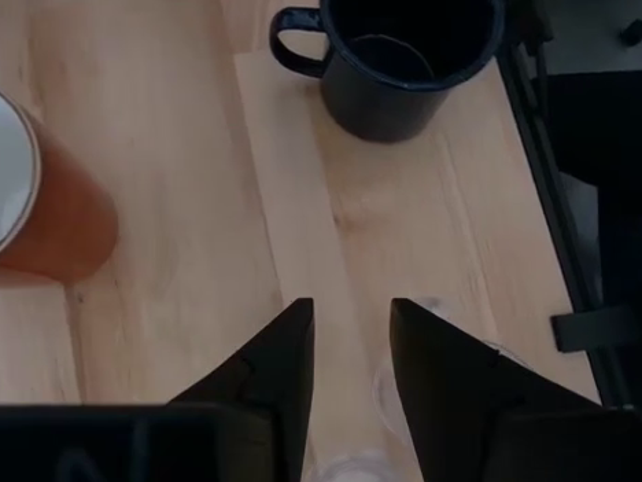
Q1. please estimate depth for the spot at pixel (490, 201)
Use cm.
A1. 32.1cm

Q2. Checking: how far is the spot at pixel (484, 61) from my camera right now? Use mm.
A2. 241mm

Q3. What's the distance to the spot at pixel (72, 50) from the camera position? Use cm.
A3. 31.5cm

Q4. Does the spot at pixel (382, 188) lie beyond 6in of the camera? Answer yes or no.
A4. Yes

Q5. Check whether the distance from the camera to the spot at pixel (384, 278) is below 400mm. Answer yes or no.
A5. Yes

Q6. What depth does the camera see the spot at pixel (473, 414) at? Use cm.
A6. 6.1cm

